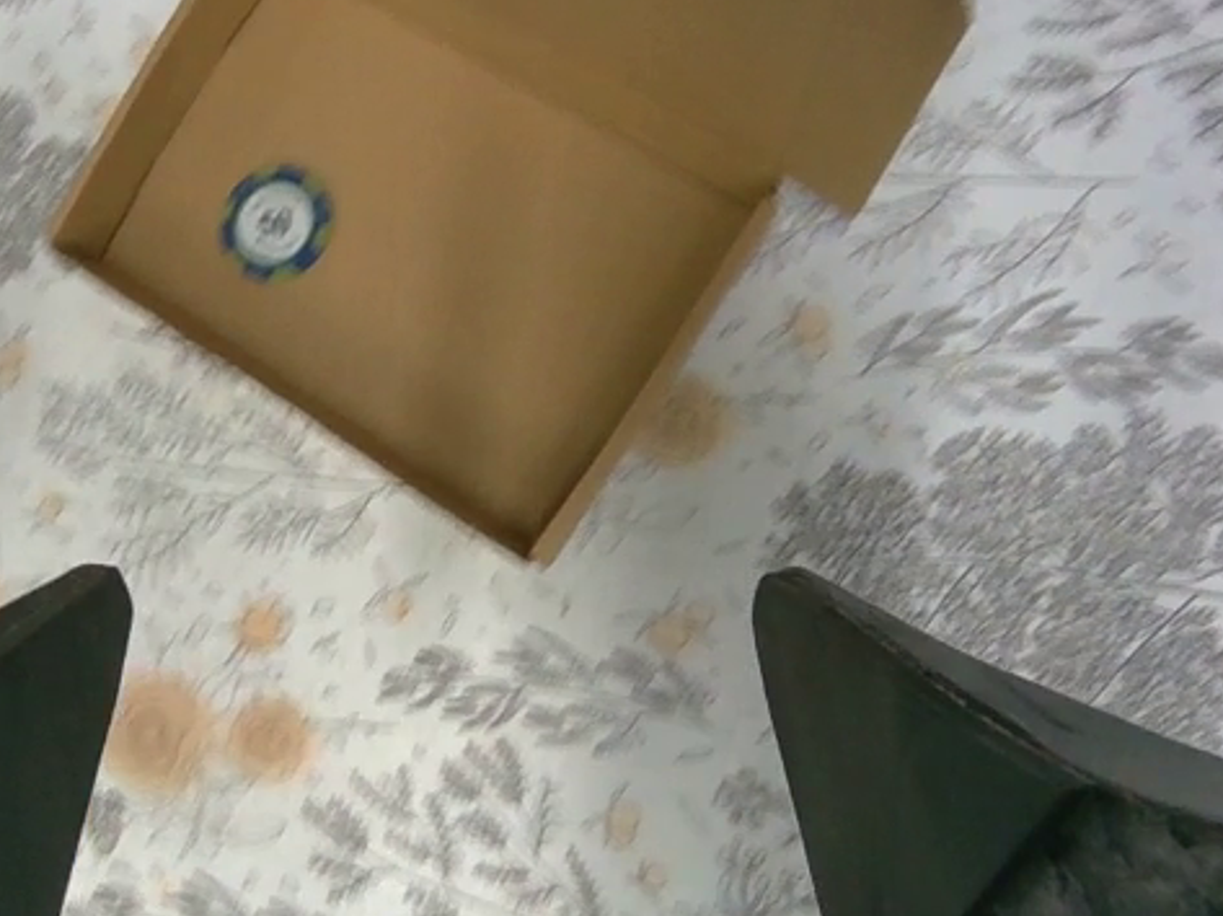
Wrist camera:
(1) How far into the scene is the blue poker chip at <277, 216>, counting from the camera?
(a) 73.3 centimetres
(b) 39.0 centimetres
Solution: (b)
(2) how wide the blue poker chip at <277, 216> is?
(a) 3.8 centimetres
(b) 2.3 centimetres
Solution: (a)
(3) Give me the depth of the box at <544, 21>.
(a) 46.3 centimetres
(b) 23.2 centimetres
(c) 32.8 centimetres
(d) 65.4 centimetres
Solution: (c)
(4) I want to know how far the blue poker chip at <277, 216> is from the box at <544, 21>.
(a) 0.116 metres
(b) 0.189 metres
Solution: (a)
